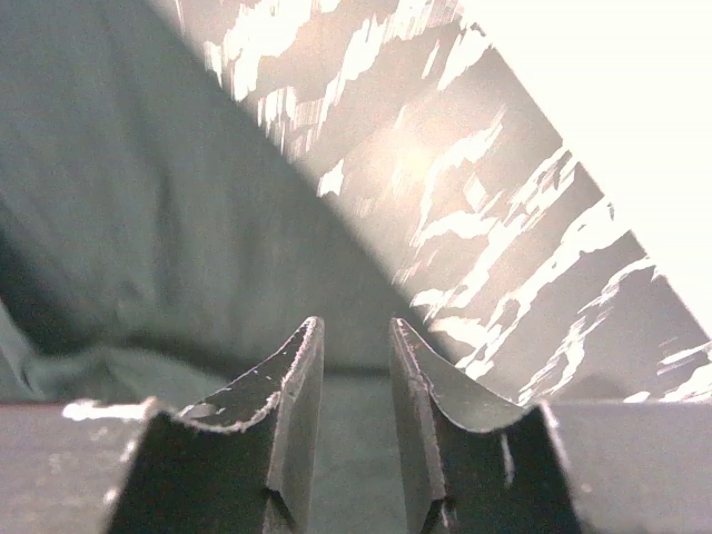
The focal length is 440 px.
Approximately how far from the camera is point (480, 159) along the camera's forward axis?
0.837ft

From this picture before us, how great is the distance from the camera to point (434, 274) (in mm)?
252

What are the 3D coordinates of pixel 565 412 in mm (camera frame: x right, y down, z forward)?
(16, 11, 34)

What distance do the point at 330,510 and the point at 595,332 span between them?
0.194 metres

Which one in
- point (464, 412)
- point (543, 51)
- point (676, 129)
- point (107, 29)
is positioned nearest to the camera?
point (464, 412)

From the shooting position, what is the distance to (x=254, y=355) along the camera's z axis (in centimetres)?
23.3

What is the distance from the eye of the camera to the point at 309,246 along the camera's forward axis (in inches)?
9.34

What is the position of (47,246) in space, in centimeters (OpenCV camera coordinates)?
(-15.4, -1.2, 21.2)

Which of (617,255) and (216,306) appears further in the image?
(617,255)

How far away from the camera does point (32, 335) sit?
8.35 inches

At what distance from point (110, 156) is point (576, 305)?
0.278 meters

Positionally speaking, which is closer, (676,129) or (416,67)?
(416,67)

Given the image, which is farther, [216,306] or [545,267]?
[545,267]

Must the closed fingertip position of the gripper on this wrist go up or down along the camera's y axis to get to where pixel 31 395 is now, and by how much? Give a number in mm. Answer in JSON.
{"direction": "down", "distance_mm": 42}

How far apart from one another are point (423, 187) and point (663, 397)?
21.6 centimetres

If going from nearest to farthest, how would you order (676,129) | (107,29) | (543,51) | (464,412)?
(464,412) → (107,29) → (543,51) → (676,129)

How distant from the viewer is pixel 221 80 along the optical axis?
0.225 meters

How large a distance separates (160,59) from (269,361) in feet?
0.622

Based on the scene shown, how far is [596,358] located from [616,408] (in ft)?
0.911

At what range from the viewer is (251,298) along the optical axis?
232 millimetres

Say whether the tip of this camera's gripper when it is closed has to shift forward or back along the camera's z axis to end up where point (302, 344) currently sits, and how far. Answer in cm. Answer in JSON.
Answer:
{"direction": "back", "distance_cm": 3.1}

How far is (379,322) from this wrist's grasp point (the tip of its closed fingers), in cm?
9.8

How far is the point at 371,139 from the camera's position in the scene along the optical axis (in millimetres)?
242

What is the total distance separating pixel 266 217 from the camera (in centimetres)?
23.2

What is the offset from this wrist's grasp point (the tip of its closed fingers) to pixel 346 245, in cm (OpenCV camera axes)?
(-0.6, -3.4, 9.2)

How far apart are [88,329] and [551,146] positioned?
0.278 meters

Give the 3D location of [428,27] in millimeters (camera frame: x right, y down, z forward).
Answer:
(39, -139, 246)
